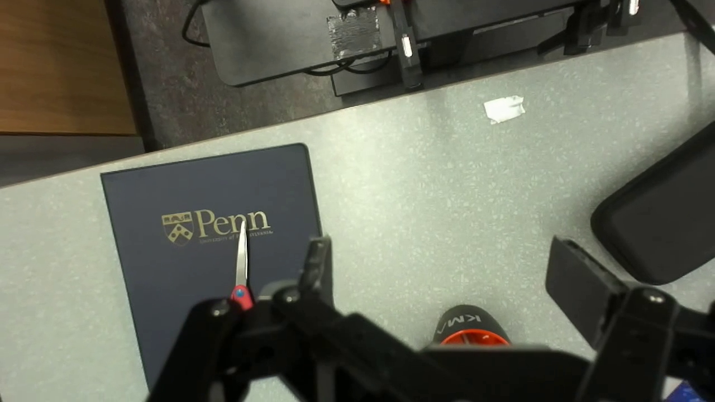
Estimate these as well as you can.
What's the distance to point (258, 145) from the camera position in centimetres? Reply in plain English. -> The photo places point (258, 145) at a depth of 50.8 centimeters.
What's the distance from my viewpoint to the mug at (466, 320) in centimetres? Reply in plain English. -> The mug at (466, 320) appears at a camera distance of 43.0 centimeters.
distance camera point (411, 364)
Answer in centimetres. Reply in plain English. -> From where the picture was taken, point (411, 364) is about 8.2 centimeters away.
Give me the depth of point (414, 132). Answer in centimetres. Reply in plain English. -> In this image, the depth of point (414, 132) is roughly 47.4 centimeters.
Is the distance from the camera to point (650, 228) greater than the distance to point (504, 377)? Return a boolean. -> true
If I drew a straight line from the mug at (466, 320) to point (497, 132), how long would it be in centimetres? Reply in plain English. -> From the mug at (466, 320) to point (497, 132) it is 21.0 centimeters.
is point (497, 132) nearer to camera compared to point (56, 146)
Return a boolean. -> true
